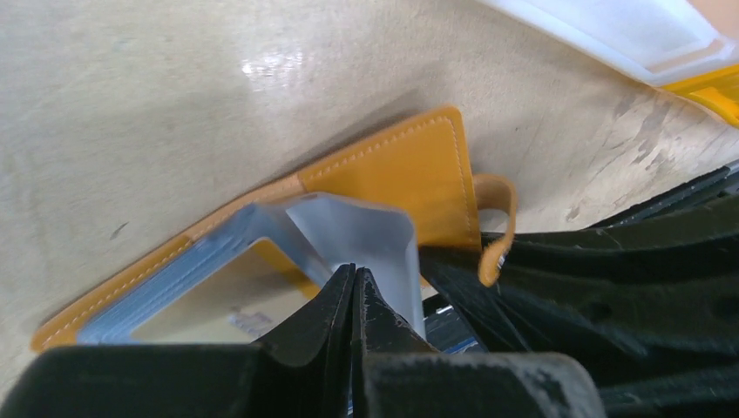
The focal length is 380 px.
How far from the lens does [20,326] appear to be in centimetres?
11.8

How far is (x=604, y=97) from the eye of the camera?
195mm

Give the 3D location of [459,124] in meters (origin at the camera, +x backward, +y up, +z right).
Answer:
(-0.134, 0.031, 0.030)

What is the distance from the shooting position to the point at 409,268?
152mm

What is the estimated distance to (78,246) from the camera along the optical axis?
0.365 feet

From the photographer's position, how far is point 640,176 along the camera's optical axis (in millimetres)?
281

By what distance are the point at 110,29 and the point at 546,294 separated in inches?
5.90

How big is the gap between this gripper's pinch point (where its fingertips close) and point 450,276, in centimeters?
4.2

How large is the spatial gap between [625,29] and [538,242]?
81 millimetres

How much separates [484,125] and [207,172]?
0.115 meters

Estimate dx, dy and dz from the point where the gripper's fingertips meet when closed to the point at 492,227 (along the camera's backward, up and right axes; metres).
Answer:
(-0.064, 0.016, 0.075)

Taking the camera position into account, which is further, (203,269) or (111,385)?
(203,269)

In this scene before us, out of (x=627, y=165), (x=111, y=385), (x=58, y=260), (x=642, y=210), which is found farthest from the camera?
(x=642, y=210)

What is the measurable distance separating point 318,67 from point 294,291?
0.091 m

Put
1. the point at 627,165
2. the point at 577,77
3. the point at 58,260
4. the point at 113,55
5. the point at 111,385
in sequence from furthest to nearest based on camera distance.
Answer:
the point at 627,165 > the point at 577,77 > the point at 58,260 > the point at 113,55 > the point at 111,385

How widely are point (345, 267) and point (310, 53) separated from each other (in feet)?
0.241

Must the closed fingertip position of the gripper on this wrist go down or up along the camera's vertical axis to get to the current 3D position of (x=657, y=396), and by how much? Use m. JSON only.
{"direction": "down", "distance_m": 0.032}

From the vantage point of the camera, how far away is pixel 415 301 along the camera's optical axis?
0.526 ft

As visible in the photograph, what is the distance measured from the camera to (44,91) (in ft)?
0.283

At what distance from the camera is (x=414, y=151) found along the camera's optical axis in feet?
0.438

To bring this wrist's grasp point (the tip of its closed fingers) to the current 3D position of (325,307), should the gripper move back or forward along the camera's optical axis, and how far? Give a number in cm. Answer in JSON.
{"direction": "back", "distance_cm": 5.1}

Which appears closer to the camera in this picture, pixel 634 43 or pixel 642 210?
pixel 634 43

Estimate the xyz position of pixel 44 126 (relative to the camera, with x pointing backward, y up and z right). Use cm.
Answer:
(-9.0, 2.1, -8.1)

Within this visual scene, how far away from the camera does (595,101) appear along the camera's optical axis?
19.4 cm

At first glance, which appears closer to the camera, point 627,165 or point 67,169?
point 67,169

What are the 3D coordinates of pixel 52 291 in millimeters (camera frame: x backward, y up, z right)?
(-116, -25, -101)
